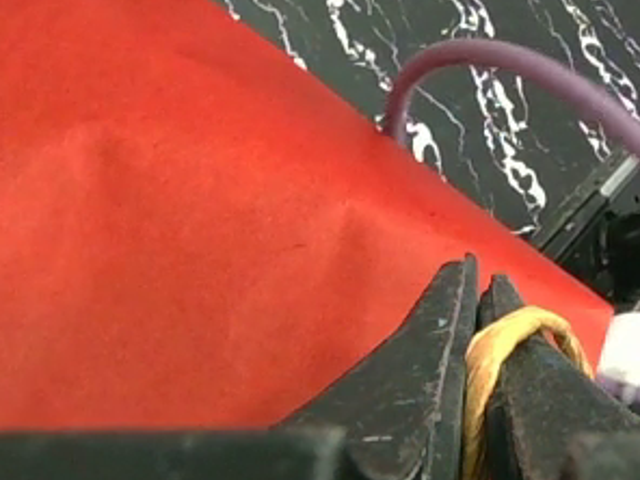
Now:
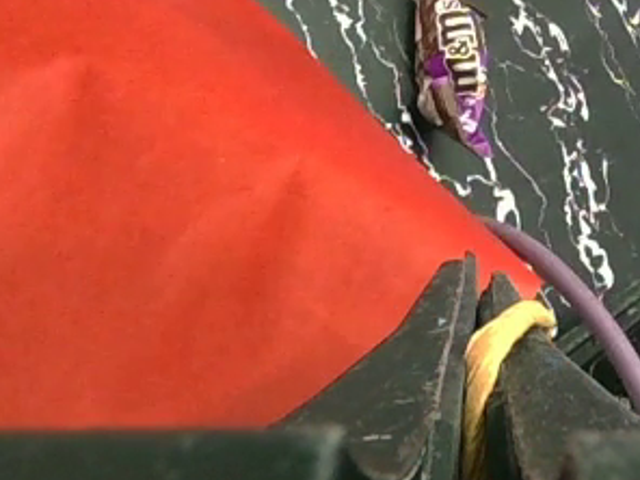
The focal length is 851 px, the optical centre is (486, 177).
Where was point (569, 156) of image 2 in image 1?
[480, 78]
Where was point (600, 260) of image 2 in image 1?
[528, 180]
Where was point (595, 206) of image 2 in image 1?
[515, 125]
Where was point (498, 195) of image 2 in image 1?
[412, 131]
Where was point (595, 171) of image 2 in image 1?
[510, 89]
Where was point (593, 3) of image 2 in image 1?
out of view
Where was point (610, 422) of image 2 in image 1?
on the gripper
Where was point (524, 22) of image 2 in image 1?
out of view
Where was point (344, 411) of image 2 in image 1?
on the gripper
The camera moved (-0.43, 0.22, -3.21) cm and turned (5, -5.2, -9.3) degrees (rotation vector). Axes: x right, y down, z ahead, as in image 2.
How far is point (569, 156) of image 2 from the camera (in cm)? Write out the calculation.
Match in image 1: (480, 78)
Lens distortion: small
Without the rotation = (480, 78) rotated by (-5, 5.2, 9.3) degrees = (567, 159)
Disparity in y = 159 - 156 = 3 px, too small to triangulate
Estimated depth: about 61.7 cm
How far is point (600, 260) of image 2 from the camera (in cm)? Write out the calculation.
Match in image 1: (528, 180)
Lens distortion: small
Without the rotation = (528, 180) rotated by (-5, 5.2, 9.3) degrees = (599, 268)
Disparity in y = 268 - 260 = 8 px, too small to triangulate
Estimated depth: about 61.4 cm
